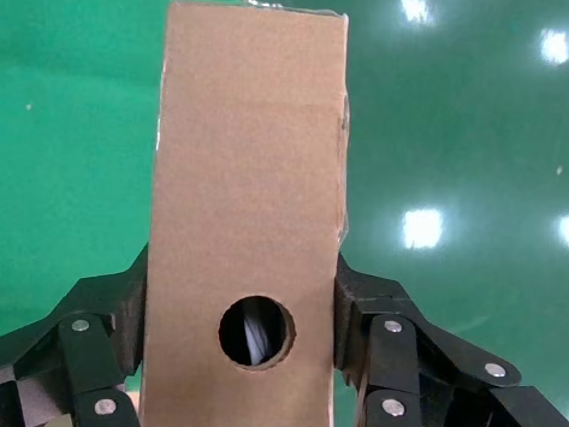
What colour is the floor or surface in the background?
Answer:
Green
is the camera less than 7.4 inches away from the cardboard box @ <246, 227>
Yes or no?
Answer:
yes
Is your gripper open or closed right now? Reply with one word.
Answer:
Open
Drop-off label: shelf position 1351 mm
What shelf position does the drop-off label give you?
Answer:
The label gives a shelf position of 1351 mm.
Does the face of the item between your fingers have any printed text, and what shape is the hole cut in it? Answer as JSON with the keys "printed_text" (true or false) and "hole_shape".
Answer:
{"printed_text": false, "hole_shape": "round"}
